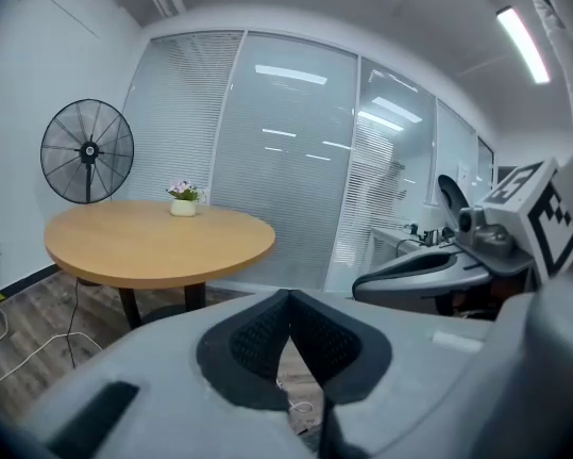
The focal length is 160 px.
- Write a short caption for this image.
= Gripper's view of an office with a round table
- Where along the depth axis is the round wooden worktop at 159,245, counting from the camera? I need it in mm. Digits only.
= 381
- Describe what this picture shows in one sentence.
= A wide-angle view from a gripper with black-tipped jaws shows an office with a round wooden table holding a small potted plant, a black fan on the left, glass partitions with blinds behind, and another device with a black-and-white marker on the right.
- how far apart point 375,272 and the round wooden worktop at 159,245
I need it in mm. Digits only.
= 497
- Depth check: is point 205,98 in front of point 375,272 from the camera's point of view? Reply YES or NO.
= NO
